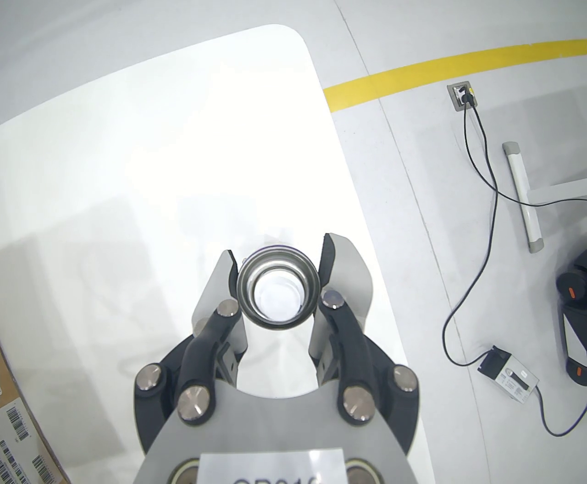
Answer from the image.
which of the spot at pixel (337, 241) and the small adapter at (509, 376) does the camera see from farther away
The small adapter at (509, 376).
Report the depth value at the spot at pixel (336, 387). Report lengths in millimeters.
62 millimeters or so.
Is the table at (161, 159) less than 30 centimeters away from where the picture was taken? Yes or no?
Yes
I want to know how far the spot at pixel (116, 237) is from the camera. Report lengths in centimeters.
That's 18.9 centimeters.
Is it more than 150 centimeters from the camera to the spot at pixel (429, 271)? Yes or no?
No
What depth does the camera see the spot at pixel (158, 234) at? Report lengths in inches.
Roughly 7.6 inches from the viewpoint.
